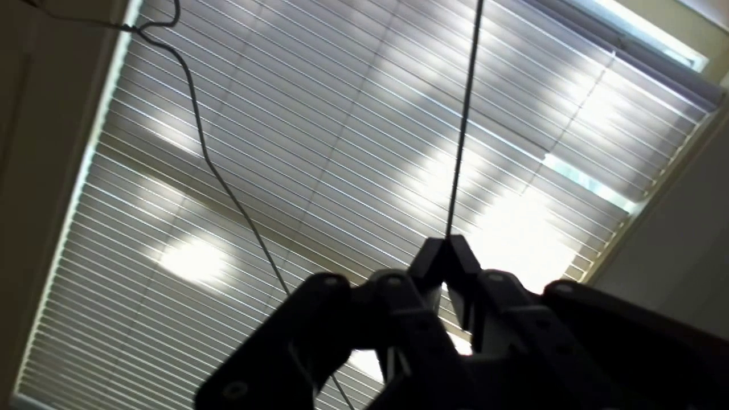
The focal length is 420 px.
closest between the point at <425, 298> and the point at <698, 319>: The point at <425, 298>
estimated depth of the point at <438, 112>: 70.9 cm
the point at <64, 155> depth: 76.0 cm
the point at <698, 319> ↔ the point at <504, 50> distance: 60.4 cm
distance between the point at <64, 155> and the point at <425, 298>: 86.6 cm
